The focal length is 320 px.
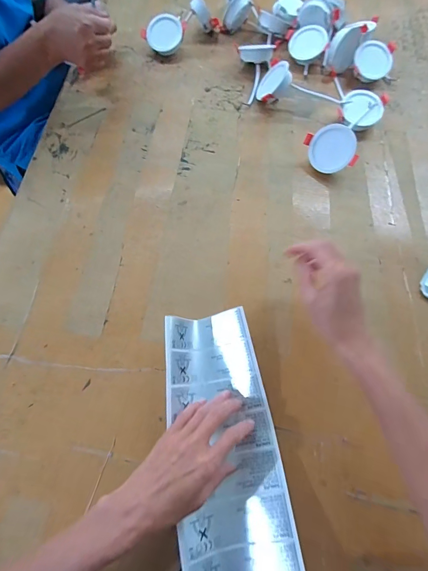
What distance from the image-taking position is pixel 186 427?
0.342m

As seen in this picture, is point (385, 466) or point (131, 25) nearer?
point (385, 466)

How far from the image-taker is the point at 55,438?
15.19 inches

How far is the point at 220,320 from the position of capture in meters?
0.431

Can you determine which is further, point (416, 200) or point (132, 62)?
point (132, 62)

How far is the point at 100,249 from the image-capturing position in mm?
485

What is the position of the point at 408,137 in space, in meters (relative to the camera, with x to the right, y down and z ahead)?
(0.352, -0.268, 0.579)

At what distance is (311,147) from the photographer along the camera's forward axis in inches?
21.09

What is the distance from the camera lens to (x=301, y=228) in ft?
1.648

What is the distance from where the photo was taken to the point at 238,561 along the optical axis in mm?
328

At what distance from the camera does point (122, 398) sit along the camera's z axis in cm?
40.3

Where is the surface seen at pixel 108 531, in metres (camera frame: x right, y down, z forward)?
(-0.093, 0.217, 0.281)

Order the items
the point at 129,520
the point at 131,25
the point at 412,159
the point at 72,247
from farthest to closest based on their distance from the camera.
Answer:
the point at 131,25
the point at 412,159
the point at 72,247
the point at 129,520

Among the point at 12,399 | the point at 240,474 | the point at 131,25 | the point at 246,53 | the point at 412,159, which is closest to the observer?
the point at 240,474

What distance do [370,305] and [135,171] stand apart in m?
0.430

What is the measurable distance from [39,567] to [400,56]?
3.258 ft

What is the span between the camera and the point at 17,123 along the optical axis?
0.744 meters

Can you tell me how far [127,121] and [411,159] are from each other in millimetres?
514

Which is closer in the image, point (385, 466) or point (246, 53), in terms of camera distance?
point (385, 466)

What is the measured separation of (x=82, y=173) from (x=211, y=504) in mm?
523

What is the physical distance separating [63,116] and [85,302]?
1.257 feet

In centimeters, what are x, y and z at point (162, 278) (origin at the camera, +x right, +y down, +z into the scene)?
(-7.6, -1.0, 46.9)

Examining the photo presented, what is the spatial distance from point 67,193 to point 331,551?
0.599 m
